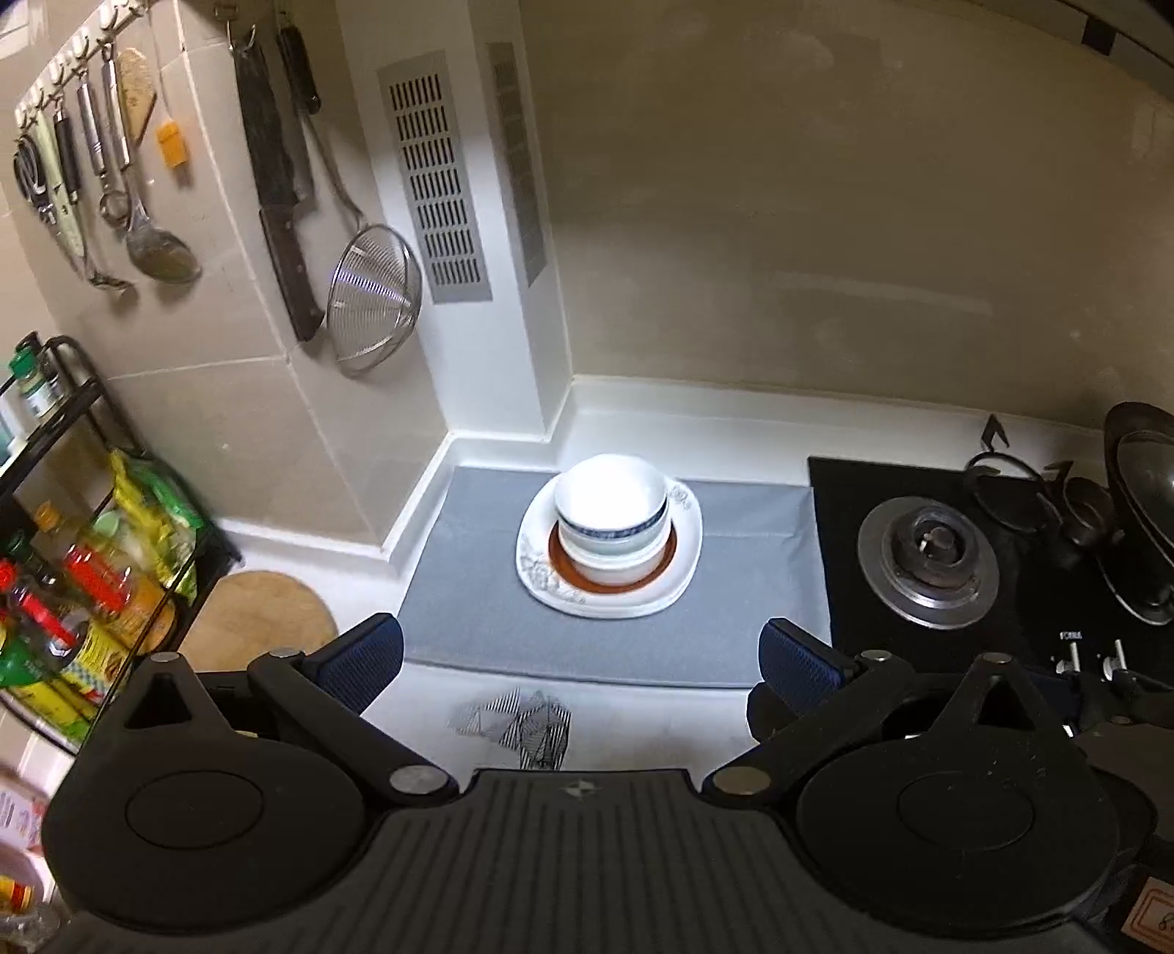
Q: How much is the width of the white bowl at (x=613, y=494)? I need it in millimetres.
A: About 120 mm
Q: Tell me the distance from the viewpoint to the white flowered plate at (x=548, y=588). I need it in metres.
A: About 0.619 m
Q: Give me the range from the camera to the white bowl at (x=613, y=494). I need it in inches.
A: About 23.5 in
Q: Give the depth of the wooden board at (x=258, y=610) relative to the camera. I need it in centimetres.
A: About 63.6 cm
